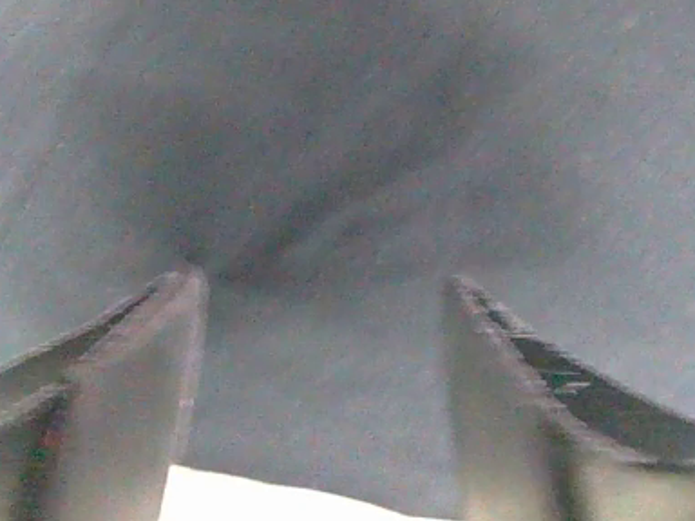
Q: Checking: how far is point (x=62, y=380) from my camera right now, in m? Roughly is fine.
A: 0.09
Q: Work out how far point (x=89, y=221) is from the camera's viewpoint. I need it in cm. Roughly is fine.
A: 15
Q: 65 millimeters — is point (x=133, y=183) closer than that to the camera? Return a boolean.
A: False
